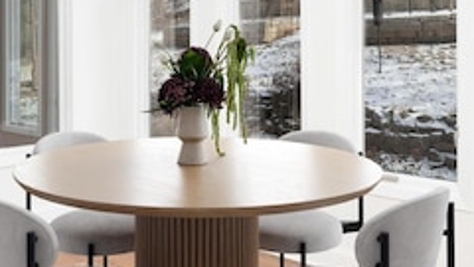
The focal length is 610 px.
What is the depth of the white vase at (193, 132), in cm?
221.9
